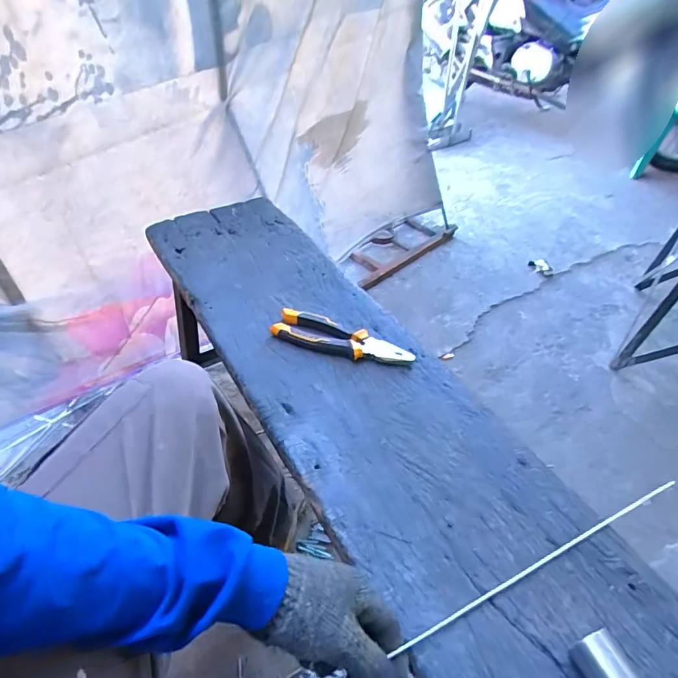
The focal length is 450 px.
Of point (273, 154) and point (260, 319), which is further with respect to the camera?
point (273, 154)

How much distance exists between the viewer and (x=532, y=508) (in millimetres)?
475

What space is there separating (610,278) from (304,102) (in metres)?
1.081

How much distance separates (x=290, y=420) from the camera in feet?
1.773

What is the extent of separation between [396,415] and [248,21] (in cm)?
96.8

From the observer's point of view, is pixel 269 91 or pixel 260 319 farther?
pixel 269 91

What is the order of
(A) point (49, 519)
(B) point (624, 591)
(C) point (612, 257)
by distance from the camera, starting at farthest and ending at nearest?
(C) point (612, 257), (B) point (624, 591), (A) point (49, 519)

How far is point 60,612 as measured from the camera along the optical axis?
0.925ft

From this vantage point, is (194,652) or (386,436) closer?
(386,436)

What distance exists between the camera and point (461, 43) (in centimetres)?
212.2

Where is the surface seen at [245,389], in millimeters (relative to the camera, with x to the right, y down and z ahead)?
(-119, 65, 574)

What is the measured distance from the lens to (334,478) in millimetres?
487

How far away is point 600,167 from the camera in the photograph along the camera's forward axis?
2.014 meters

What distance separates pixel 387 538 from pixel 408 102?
4.405ft

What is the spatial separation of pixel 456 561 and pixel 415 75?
1379mm

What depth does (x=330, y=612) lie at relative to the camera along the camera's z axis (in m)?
0.331

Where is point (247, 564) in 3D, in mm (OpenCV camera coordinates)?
(-65, 160, 317)

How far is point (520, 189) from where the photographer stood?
1.833 metres

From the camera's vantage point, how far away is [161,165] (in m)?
1.009

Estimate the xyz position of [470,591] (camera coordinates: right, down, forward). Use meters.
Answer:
(0.121, 0.233, 0.413)

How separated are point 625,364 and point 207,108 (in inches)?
46.38

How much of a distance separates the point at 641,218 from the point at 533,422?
1.152 metres

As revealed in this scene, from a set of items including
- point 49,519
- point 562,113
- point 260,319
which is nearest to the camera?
point 49,519
